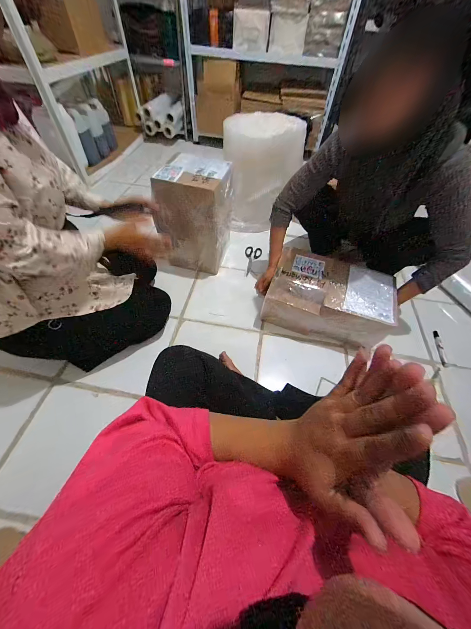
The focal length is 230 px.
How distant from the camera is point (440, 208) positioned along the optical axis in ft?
2.068

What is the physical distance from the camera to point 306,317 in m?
0.778

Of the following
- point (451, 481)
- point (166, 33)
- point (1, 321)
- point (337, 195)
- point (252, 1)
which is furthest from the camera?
point (166, 33)

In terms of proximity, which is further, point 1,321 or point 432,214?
point 432,214

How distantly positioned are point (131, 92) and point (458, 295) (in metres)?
2.388

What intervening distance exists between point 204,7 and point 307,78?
2.424ft

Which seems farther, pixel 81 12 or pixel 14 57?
pixel 81 12

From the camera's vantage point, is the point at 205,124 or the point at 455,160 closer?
the point at 455,160

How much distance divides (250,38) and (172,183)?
4.823 ft

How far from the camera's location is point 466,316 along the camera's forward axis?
952mm

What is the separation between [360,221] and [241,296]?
51.3 cm

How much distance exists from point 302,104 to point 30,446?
232.9 cm

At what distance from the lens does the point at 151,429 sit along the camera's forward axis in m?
0.277

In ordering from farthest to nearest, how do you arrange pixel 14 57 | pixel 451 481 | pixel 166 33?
1. pixel 166 33
2. pixel 14 57
3. pixel 451 481

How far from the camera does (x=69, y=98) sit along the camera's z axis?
124.0cm

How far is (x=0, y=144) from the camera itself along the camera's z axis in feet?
1.241

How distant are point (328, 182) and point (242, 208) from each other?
0.466 meters

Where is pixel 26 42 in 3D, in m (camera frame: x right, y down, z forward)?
(-0.867, -1.124, 0.938)

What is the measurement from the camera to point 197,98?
1.703 m

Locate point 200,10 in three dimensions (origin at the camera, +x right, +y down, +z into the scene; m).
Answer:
(-0.212, -1.855, 1.383)

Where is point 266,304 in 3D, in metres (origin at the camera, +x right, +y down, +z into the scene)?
(0.110, -0.034, 0.794)

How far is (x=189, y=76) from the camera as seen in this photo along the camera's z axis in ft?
5.310

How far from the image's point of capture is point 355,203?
791 mm
